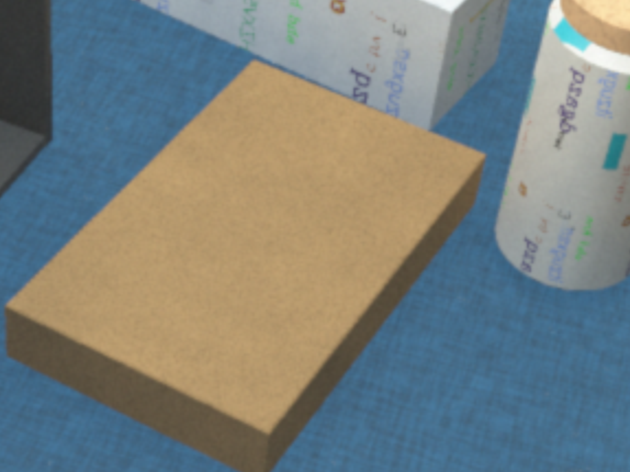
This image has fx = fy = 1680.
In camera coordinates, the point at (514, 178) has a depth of 746 millimetres.
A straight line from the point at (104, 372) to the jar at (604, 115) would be 227 millimetres long.
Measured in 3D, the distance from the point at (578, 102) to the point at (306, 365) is 154 millimetres.
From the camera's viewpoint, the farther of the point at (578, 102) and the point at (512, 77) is the point at (512, 77).
